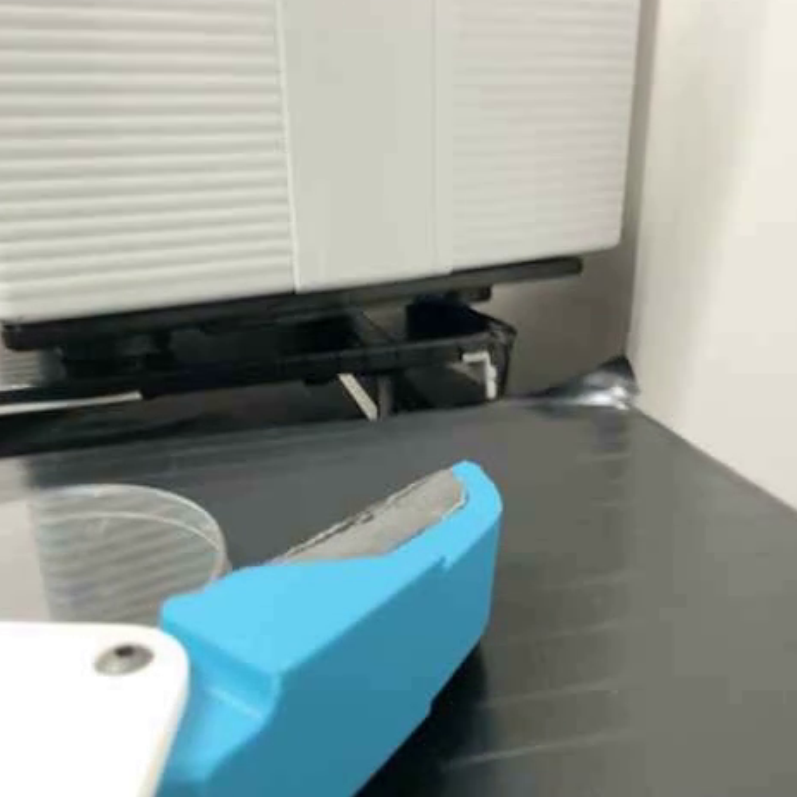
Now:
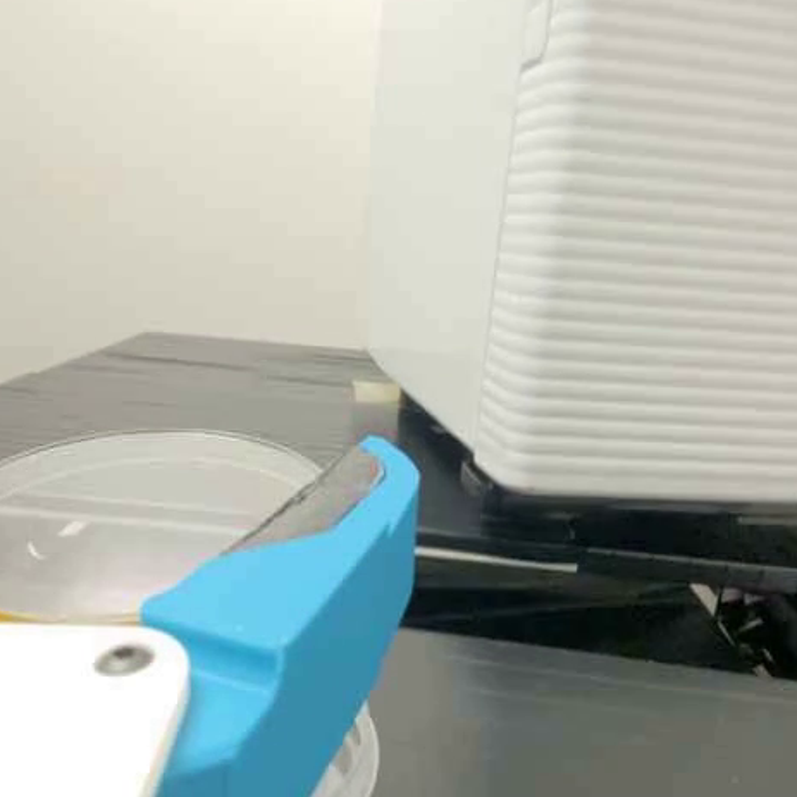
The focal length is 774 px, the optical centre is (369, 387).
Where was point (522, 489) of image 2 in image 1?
[13, 319]
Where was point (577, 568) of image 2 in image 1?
[140, 395]
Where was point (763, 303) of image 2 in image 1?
[202, 101]
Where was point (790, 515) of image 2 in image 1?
[304, 305]
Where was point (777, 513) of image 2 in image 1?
[289, 305]
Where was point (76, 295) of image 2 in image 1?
out of view
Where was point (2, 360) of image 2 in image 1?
out of view
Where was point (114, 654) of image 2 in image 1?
on the gripper
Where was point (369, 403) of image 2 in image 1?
hidden
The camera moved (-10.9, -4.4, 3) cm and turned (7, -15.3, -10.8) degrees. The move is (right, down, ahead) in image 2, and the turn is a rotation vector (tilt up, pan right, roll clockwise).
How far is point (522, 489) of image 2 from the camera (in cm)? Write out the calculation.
In image 1: (13, 319)
Lens distortion: small
With the camera's turn undone = (13, 319) rotated by (-7, 15.3, 10.8) degrees = (250, 374)
Shift in x = 250 - 522 = -272 px
Pixels from centre = 250 - 369 = -119 px
Depth = (focal length * move right - pixels from centre * move ahead) / shift = (774 * (-10.9) - (-119) * 3) / (-272) = (-8436.6 - (-357)) / (-272) = -8079.6 / (-272) = 29.7 cm
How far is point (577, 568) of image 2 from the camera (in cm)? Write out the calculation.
In image 1: (140, 395)
Lens distortion: small
With the camera's turn undone = (140, 395) rotated by (-7, 15.3, 10.8) degrees = (345, 465)
Shift in x = 345 - 577 = -232 px
Pixels from centre = 345 - 369 = -24 px
Depth = (focal length * move right - pixels from centre * move ahead) / shift = (774 * (-10.9) - (-24) * 3) / (-232) = (-8436.6 - (-72)) / (-232) = -8364.6 / (-232) = 36.1 cm
